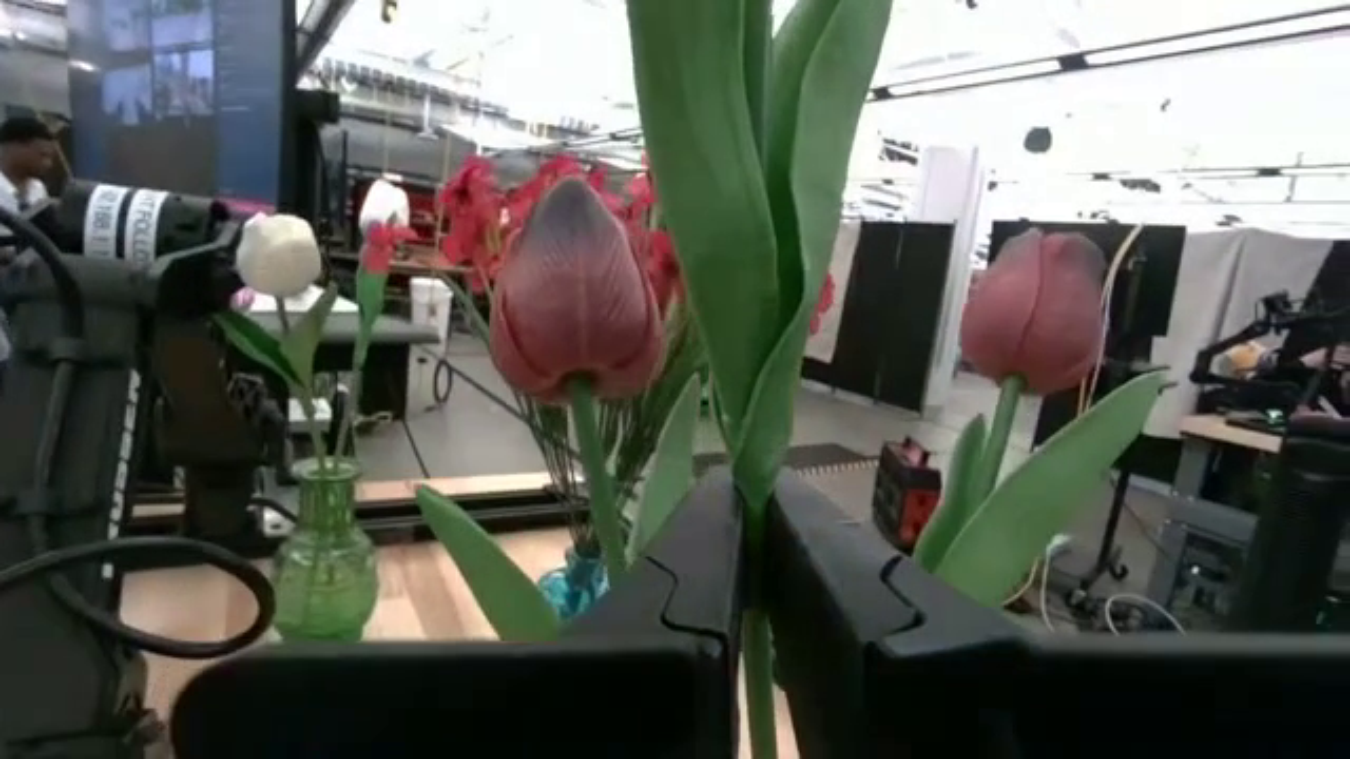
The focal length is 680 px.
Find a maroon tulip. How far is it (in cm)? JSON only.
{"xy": [579, 327], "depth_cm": 12.4}
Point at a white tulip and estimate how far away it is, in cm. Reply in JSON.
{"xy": [279, 262], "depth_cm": 34.4}
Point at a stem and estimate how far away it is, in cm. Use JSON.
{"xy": [583, 399], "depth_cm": 13.3}
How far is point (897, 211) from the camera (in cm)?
566.1
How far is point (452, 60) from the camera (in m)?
4.76
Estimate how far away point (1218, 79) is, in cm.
415.5
